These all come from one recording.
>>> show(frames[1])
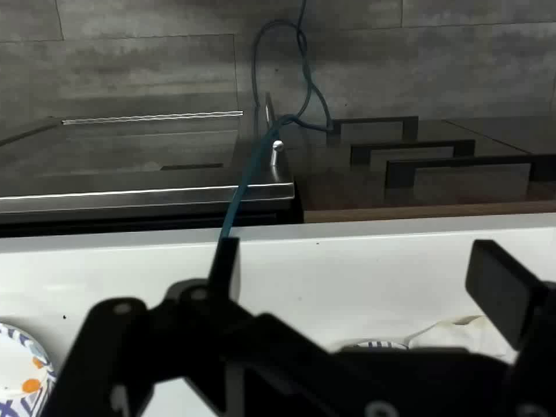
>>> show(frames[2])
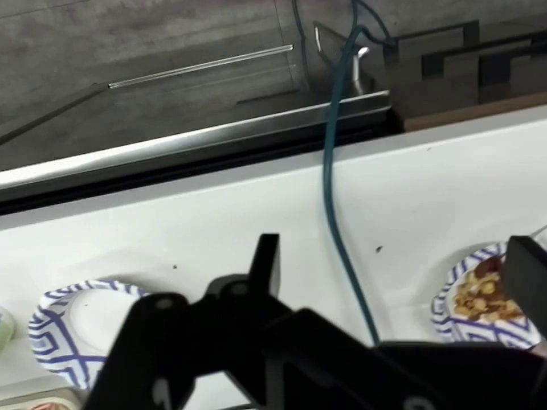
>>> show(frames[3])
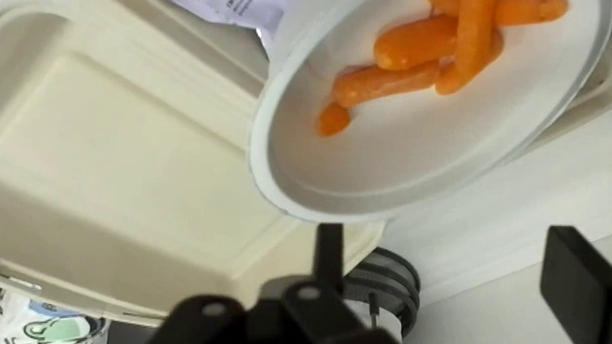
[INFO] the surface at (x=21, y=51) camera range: 0.279 m
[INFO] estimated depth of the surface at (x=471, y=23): 0.253 m
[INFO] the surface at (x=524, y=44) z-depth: 0.267 m
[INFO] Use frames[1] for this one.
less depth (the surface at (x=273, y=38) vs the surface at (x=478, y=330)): the surface at (x=478, y=330)
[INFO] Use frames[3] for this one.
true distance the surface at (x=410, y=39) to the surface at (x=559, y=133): 0.112 m
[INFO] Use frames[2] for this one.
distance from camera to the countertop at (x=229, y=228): 0.417 m
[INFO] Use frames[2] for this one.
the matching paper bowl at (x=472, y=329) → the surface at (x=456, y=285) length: 0.055 m
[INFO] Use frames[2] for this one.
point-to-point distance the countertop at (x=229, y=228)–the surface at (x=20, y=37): 1.089 m
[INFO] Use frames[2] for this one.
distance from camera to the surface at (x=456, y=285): 0.425 m
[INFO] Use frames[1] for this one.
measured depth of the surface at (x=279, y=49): 1.179 m
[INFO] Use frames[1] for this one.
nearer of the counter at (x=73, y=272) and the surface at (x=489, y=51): the counter at (x=73, y=272)
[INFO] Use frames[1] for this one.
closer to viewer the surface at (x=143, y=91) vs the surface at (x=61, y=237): the surface at (x=61, y=237)
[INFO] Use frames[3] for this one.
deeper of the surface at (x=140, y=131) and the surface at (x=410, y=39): the surface at (x=140, y=131)
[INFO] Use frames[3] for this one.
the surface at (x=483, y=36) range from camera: 0.258 m
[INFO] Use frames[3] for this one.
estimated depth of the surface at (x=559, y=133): 0.314 m
